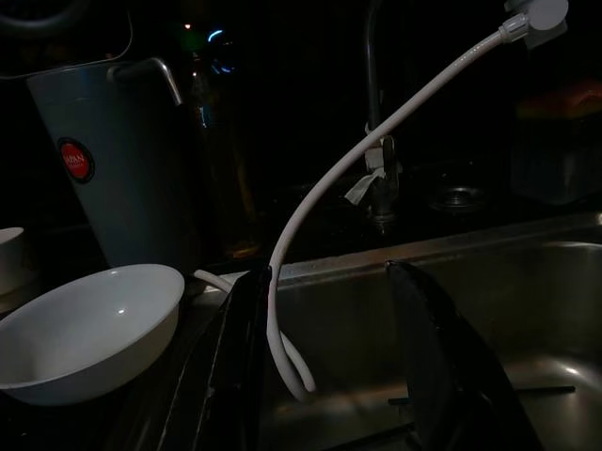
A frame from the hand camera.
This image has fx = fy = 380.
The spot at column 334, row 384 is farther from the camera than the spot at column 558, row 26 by 7.6 inches.
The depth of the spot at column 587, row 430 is 17.8 inches.
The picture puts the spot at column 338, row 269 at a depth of 19.4 inches.
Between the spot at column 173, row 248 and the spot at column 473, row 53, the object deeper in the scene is the spot at column 173, row 248.
